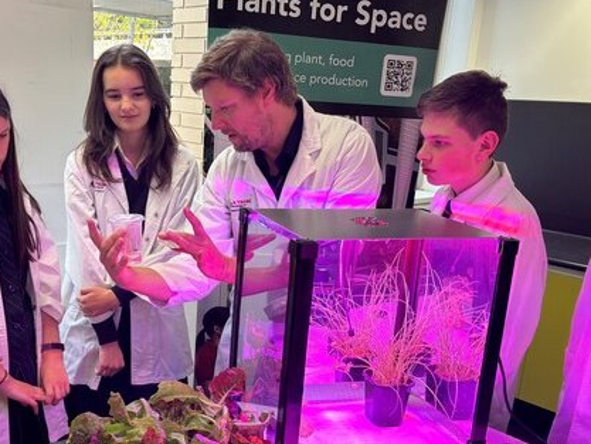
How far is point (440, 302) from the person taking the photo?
115cm

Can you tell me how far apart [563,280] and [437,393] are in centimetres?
197

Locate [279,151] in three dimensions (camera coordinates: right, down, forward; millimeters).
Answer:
(-51, -224, 1828)

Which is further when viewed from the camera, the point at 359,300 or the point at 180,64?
the point at 180,64

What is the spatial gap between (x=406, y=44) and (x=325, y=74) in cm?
51

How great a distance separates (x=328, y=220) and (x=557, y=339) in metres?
2.30

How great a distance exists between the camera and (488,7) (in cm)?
401

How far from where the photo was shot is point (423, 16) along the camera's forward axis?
301cm

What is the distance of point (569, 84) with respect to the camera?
3.57 meters

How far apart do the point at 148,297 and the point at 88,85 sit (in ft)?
3.81

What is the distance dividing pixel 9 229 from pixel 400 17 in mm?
2162

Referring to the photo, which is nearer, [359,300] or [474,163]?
[359,300]

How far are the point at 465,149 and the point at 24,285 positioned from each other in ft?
4.33

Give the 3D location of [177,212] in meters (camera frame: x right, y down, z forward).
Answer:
(-0.42, -0.04, 2.03)

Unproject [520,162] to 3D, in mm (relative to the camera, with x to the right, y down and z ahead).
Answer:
(1309, -348, 3512)

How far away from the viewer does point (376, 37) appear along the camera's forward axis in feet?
9.45

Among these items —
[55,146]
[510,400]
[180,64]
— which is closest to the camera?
[510,400]

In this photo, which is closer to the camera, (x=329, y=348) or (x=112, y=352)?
(x=329, y=348)

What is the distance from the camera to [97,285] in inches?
73.8

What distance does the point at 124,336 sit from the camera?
6.57ft

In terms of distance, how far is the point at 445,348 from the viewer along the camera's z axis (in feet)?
3.79

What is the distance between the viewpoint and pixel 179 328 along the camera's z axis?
2.11 meters

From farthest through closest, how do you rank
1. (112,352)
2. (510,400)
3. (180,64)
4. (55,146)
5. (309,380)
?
(180,64)
(55,146)
(112,352)
(510,400)
(309,380)
